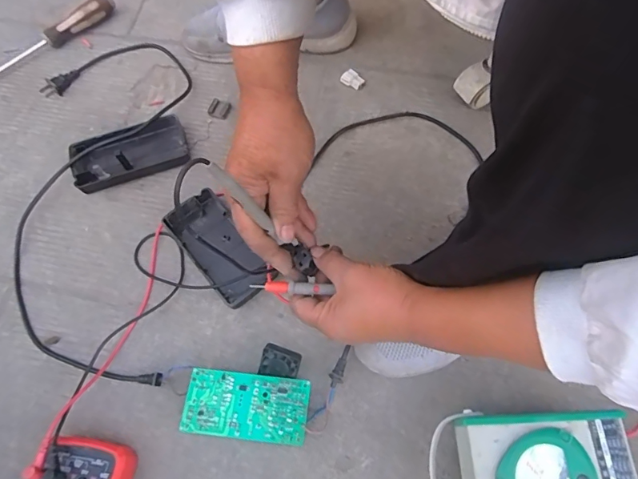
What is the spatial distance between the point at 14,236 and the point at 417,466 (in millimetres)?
539

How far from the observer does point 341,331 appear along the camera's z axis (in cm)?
35.4

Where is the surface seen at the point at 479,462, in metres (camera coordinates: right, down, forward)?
(0.139, 0.193, 0.387)

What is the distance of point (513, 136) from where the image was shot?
187 mm

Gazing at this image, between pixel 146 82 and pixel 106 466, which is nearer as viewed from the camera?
pixel 106 466

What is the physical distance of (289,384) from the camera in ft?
1.49

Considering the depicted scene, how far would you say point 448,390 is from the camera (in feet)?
1.53

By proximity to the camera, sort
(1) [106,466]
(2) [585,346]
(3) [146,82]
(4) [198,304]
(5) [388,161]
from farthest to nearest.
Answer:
(3) [146,82], (5) [388,161], (4) [198,304], (1) [106,466], (2) [585,346]

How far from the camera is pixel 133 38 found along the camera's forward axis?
27.41 inches

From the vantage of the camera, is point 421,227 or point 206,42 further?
point 206,42

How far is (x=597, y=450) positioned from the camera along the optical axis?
0.39m

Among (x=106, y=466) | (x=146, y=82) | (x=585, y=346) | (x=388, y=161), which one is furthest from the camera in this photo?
(x=146, y=82)

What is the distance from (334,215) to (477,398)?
25.9 centimetres

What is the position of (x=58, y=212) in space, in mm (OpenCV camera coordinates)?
(-332, -34, 578)

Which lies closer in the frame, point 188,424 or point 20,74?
point 188,424

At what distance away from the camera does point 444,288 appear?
324 mm

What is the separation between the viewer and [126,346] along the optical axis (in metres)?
0.50

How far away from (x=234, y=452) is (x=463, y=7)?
17.15 inches

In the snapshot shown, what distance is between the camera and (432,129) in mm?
602

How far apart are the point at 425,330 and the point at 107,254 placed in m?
0.41

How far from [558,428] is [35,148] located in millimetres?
704

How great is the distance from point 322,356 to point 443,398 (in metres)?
0.13

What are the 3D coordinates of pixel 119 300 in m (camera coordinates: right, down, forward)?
(-0.231, 0.071, 0.525)
